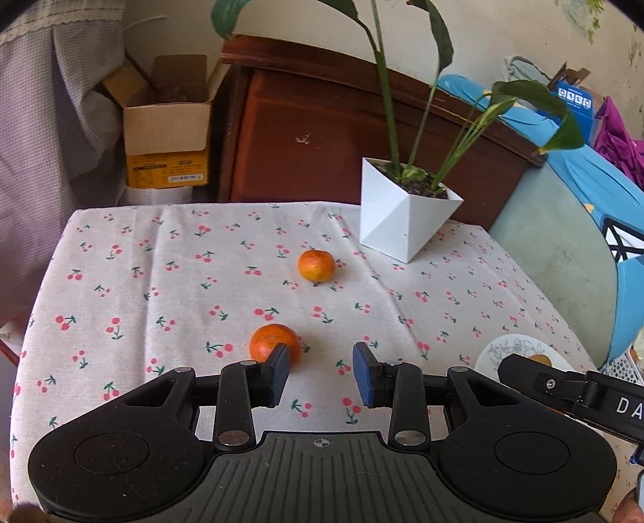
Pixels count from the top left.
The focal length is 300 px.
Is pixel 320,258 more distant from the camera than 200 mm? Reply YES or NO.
YES
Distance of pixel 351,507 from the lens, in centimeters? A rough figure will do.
Its depth is about 4 cm.
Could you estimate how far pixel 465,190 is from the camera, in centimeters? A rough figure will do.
Maybe 40 cm.
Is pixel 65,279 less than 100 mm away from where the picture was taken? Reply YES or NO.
NO
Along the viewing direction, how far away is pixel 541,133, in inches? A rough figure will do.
Roughly 15 in from the viewpoint.
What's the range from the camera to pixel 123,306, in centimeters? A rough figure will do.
Somewhere near 18 cm.
